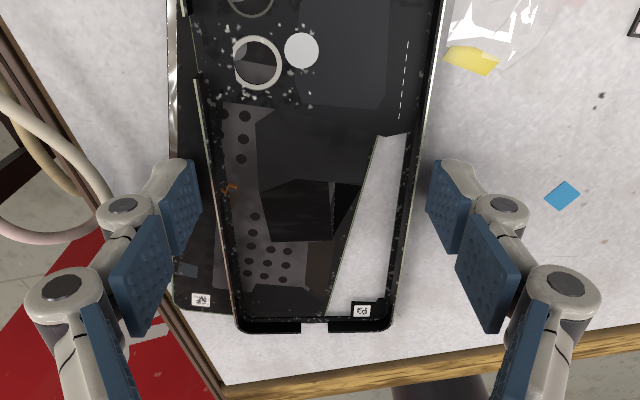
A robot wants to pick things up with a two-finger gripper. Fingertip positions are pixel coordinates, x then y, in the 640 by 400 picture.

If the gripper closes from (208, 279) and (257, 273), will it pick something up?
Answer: Yes

